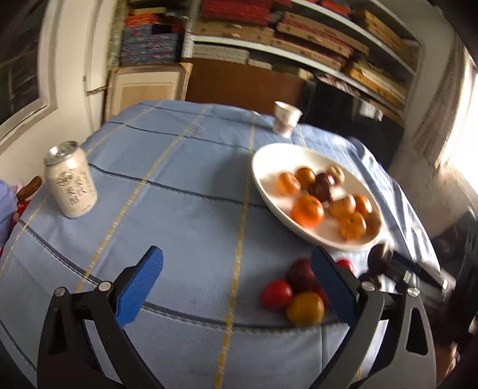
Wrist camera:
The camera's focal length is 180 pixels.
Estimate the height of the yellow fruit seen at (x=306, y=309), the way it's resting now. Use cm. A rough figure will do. Approximately 3 cm
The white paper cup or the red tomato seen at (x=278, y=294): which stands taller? The white paper cup
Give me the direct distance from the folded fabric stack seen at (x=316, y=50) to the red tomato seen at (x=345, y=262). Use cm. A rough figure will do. Approximately 140 cm
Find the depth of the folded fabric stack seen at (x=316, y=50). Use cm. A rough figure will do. Approximately 90 cm
